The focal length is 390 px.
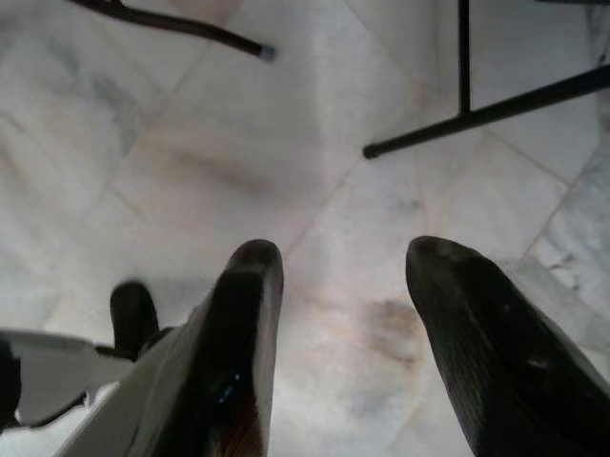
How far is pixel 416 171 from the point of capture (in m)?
0.649

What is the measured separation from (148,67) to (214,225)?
0.973ft

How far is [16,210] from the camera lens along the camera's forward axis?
2.165 feet

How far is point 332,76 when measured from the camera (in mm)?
652

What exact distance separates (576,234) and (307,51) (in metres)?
0.554

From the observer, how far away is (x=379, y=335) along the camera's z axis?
0.646 m

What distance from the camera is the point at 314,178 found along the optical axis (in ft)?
2.133

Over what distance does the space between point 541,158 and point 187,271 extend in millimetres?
633

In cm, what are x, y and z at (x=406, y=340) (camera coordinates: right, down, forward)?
(17.0, 19.0, 64.5)

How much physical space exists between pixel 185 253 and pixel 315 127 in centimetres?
30.7

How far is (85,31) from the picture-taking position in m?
0.663

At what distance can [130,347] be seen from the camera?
60.6 centimetres

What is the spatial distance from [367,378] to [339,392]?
0.052 meters

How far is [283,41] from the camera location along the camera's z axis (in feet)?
2.147

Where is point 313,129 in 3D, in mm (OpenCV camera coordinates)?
(13, -164, 651)

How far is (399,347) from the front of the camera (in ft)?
2.118

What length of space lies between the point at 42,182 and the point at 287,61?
0.469 meters

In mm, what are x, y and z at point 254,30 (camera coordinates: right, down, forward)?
(-88, -336, 656)
